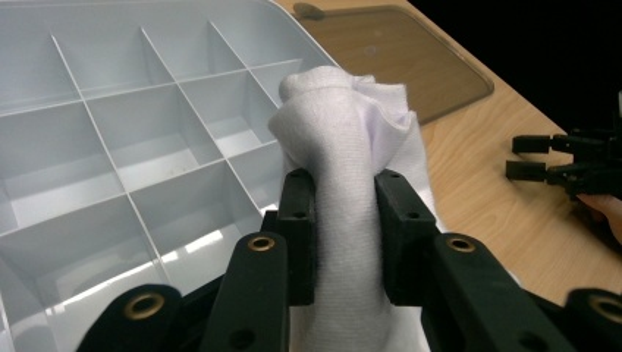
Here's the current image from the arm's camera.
pixel (377,241) depth (from camera) (millimetres) = 91
the white cloth located at (345,198) depth (from camera) (millimetres) = 91
pixel (43,197) depth (from camera) (millimetres) = 248
pixel (341,198) depth (from camera) (millimetres) = 91
pixel (382,311) depth (from camera) (millimetres) = 87
